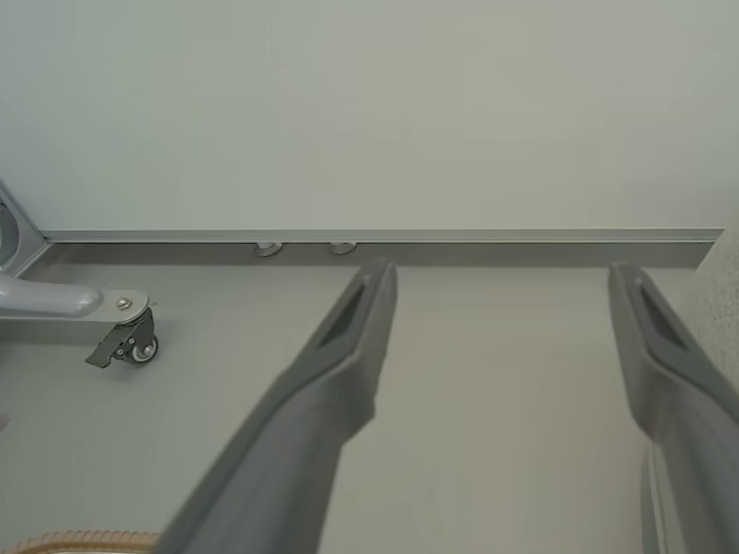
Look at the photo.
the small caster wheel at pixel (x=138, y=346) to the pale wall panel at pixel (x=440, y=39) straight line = 47 centimeters
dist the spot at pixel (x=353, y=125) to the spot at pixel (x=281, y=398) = 50 centimeters
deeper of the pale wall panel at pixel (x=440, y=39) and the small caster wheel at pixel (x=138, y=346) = The small caster wheel
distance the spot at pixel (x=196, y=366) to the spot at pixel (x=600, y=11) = 56 centimeters
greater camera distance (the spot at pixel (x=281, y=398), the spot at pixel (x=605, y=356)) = The spot at pixel (x=605, y=356)
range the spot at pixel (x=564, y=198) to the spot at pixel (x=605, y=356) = 17 centimeters
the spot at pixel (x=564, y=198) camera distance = 54 centimeters
